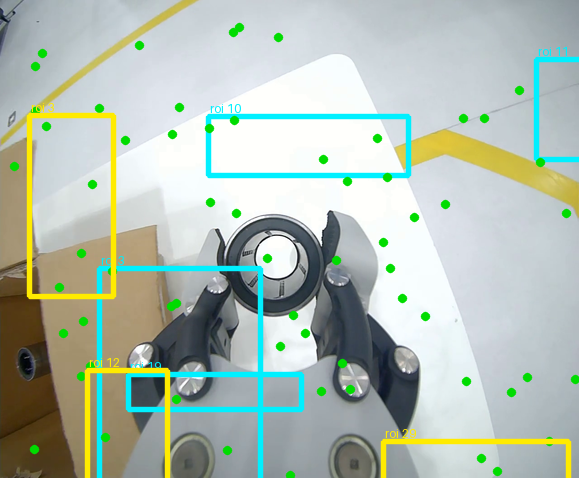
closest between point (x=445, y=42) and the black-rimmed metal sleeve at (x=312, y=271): black-rimmed metal sleeve at (x=312, y=271)
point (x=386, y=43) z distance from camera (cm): 89.4
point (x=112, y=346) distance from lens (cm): 15.2
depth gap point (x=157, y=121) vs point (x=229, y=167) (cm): 85.3
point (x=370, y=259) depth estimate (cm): 8.8
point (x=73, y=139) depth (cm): 135.5
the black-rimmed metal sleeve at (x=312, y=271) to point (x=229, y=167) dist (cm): 26.6
